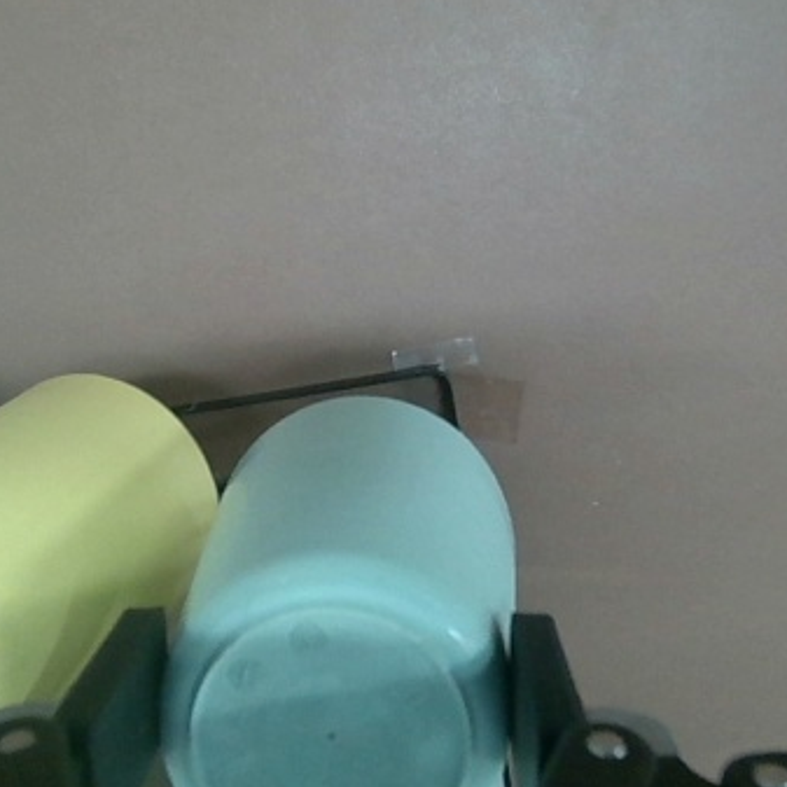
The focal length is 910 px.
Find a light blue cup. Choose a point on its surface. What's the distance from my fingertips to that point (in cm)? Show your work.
Where the fingertips would meet: pixel (343, 657), depth ≈ 16.4 cm
Light blue cup: pixel (337, 664), depth ≈ 13.3 cm
Forward = object depth - fingertip depth = 13.3 - 16.4 = -3.1 cm
Right of the fingertips ≈ 0.1 cm
Down from the fingertips ≈ -1.0 cm
Total distance = √(forward² + right² + down²) = √((-3.1)² + 0.1² + (-1.0)²) = 3.3 cm
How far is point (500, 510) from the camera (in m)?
0.203
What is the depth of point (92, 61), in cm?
31.9
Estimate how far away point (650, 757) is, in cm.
11.1
